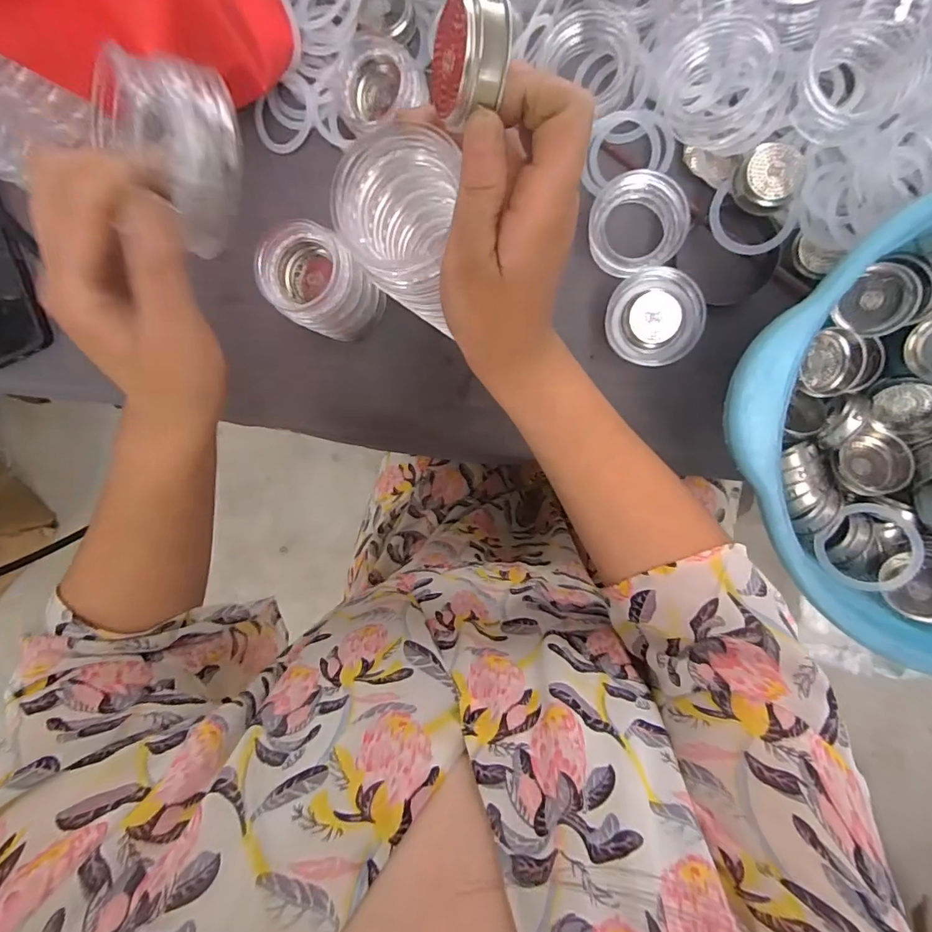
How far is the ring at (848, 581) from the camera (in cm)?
33.2
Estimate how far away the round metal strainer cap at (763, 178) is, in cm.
33.8
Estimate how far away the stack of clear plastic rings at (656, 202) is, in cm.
36.4
